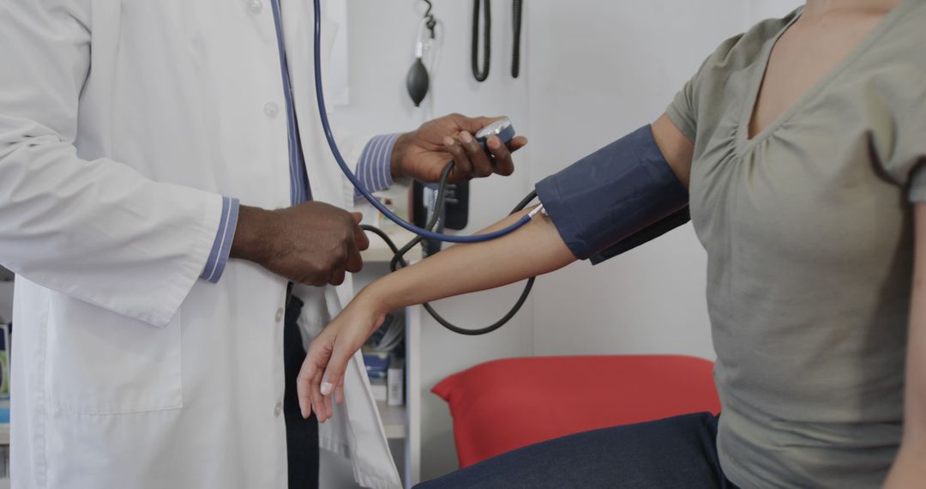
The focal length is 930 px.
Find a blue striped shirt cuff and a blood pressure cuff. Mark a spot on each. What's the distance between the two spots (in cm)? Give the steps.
Blue striped shirt cuff: pixel (221, 241), depth: about 98.1 cm
Blood pressure cuff: pixel (616, 198), depth: about 102.8 cm
Difference in the image plane: about 42.5 cm
Depth difference = 102.8 - 98.1 = 4.7 cm
Total distance = sqrt(difference in the image plane^2 + depth difference^2) = sqrt(42.5^2 + 4.7^2) = 42.8 cm
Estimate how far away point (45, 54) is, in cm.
91.2
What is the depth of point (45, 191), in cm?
90.1
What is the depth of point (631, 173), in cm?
102.7
